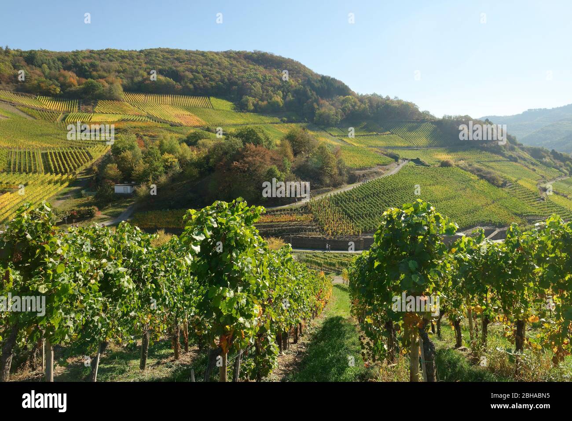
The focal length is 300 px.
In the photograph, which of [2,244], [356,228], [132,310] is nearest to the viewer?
[2,244]

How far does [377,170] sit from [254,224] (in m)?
27.8

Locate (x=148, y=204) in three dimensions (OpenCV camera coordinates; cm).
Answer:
(-2028, -91, 4466)

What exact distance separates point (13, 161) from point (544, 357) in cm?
6329

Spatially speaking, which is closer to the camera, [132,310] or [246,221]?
[246,221]

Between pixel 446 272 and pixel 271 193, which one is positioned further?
pixel 271 193

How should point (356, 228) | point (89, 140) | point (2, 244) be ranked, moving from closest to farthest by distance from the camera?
point (2, 244)
point (356, 228)
point (89, 140)

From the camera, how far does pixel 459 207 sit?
143ft

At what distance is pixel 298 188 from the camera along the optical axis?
45531 mm

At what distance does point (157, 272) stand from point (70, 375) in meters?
3.66

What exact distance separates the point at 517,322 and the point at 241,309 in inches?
263

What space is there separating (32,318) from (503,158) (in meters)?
94.6

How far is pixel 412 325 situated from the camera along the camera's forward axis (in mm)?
5277

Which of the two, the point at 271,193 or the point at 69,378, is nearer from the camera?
the point at 69,378

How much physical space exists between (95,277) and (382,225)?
20.3 ft

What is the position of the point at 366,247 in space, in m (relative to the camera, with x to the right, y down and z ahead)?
(9.55, 4.40, 36.00)

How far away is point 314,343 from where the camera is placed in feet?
43.1

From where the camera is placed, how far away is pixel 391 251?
5.61 m

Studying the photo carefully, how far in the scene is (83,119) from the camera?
73688 mm

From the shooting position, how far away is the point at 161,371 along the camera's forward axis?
29.5ft

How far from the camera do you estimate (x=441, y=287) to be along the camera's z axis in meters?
6.25

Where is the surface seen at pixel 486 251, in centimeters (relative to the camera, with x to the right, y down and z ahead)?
(477, 98, 720)

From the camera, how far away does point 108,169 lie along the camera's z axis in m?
46.8
